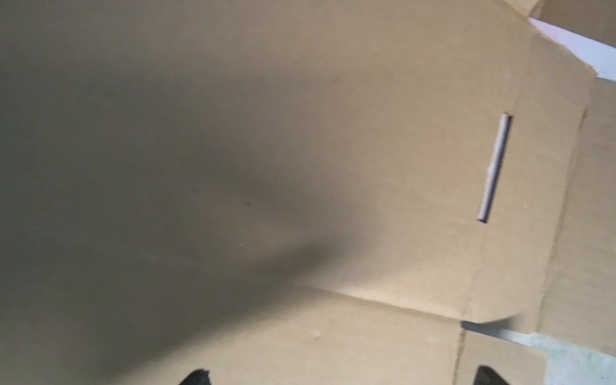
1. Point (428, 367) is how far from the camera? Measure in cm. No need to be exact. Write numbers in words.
fifteen centimetres
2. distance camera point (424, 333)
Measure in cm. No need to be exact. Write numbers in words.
fifteen centimetres
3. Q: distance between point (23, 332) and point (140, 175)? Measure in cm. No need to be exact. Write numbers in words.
six centimetres
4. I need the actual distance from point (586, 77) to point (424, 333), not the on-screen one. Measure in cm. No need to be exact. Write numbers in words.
eighteen centimetres
